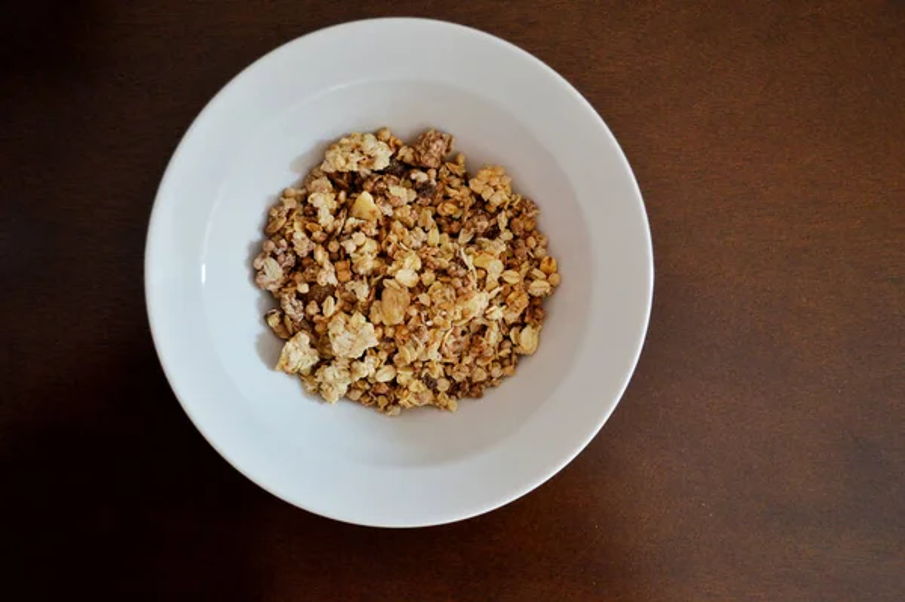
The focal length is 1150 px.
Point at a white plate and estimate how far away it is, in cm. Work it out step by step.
Pixel: (276, 159)
Edges: (385, 525), (408, 23)
Size in pixels = √((408 − 385)² + (525 − 23)²) = 503 px
Actual size ≈ 21.6 cm
Depth = focal length × actual size / size in pixels = 1150 × 21.6 / 503 = 49.4 cm
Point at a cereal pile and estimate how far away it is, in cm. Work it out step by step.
Pixel: (404, 273)
Edges: (260, 255), (549, 294)
Size in pixels = √((549 − 260)² + (294 − 255)²) = 292 px
Actual size ≈ 13.0 cm
Depth = focal length × actual size / size in pixels = 1150 × 13.0 / 292 = 51.2 cm
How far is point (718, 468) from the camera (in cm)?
55.5
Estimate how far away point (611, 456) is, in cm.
55.1
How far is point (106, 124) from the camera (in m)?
0.540
